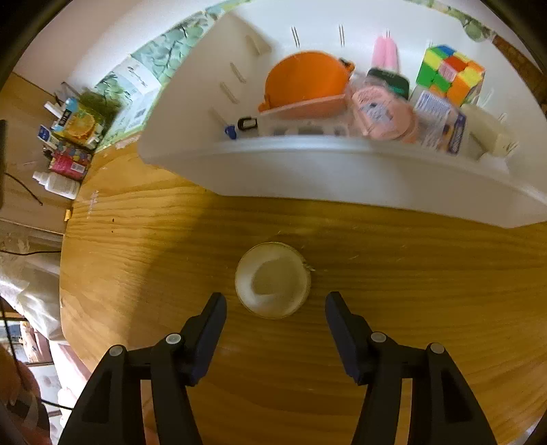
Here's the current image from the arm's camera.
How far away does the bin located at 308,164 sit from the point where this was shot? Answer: around 3.6 in
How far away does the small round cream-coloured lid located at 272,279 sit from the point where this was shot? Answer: around 5.3 in
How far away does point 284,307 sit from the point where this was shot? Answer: around 5.2 in
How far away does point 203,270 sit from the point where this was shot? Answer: around 6.9 in
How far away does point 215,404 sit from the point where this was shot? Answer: around 6.1 in
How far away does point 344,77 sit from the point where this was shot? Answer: around 4.7 in
